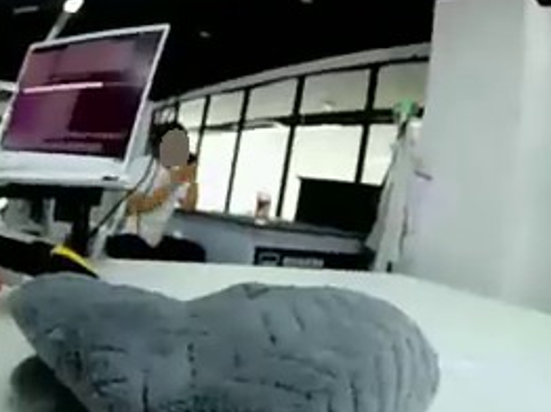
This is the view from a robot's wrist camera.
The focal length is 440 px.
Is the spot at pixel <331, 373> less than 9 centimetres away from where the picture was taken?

no

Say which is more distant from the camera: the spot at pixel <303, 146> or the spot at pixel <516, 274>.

the spot at pixel <303, 146>

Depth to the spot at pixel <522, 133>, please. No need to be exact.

228 centimetres

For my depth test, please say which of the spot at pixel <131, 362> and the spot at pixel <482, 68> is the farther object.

the spot at pixel <482, 68>

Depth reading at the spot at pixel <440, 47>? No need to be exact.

275 centimetres

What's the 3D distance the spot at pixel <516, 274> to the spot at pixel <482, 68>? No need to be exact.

129 centimetres

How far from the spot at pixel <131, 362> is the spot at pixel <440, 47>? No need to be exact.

307 centimetres

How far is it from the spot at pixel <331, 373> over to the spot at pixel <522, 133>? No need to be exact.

259 centimetres

